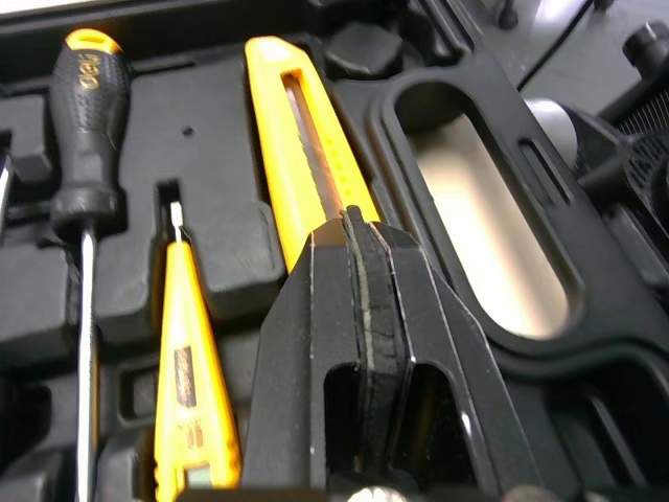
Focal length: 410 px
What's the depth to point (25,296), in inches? about 4.5 in
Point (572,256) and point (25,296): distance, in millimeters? about 160 mm
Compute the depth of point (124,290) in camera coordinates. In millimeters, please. about 117 mm
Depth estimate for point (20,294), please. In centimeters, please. about 11.5 cm
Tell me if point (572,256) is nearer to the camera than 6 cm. no
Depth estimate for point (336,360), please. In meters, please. about 0.056 m
